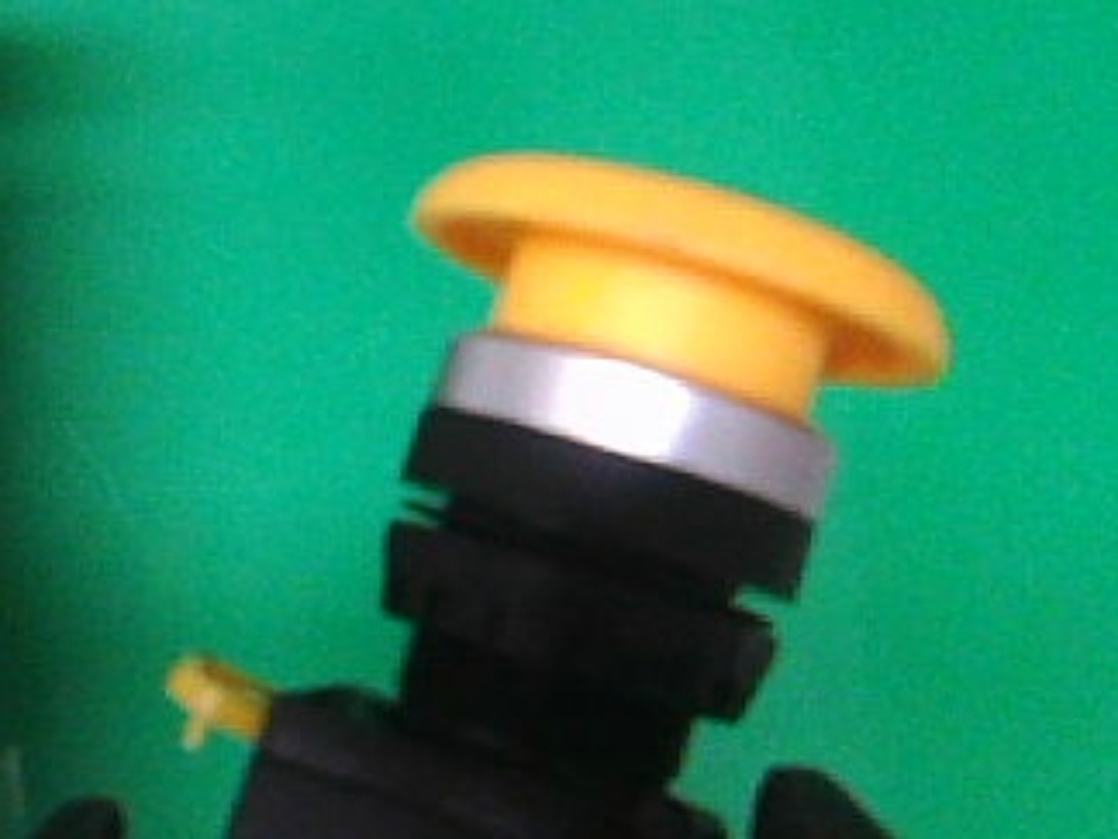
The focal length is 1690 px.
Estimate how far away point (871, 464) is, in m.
0.26
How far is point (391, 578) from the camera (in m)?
0.12
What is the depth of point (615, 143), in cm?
26.0
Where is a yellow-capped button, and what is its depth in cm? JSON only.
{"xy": [681, 274], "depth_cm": 11.5}
